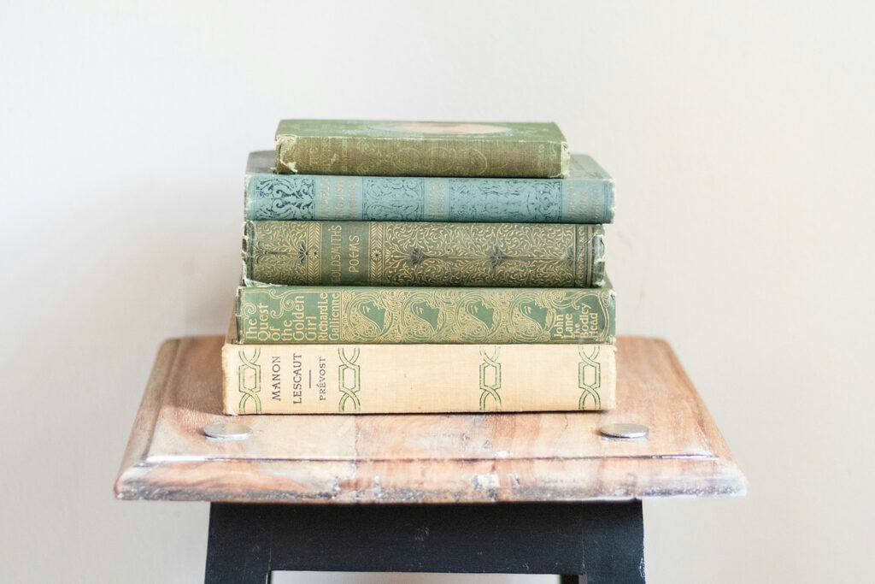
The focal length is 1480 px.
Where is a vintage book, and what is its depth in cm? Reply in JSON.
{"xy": [418, 378], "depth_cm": 76.8}
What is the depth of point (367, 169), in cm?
76.9
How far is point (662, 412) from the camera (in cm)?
78.7
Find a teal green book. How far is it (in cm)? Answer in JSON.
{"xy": [425, 315], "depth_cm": 76.4}
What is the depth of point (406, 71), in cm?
95.6
